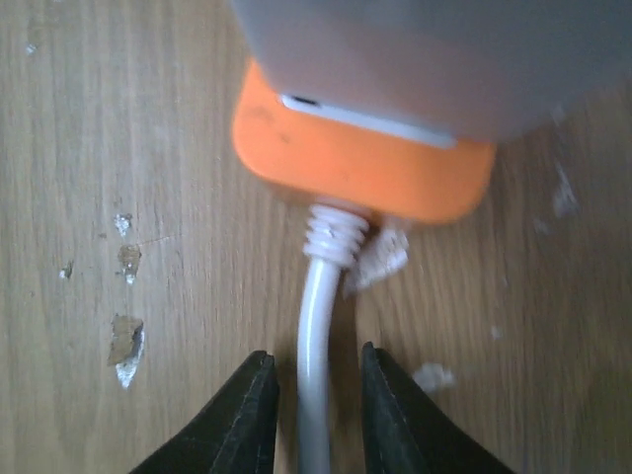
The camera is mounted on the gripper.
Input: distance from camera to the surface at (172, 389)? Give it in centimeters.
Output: Around 10.3 centimeters
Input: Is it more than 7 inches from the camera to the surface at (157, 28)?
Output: No
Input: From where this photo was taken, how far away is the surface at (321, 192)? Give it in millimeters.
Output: Around 71 millimeters
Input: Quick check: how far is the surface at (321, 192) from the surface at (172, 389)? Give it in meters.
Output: Around 0.070 meters
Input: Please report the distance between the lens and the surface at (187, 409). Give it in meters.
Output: Around 0.102 meters
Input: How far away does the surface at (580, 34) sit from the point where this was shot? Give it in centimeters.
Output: Around 3.8 centimeters
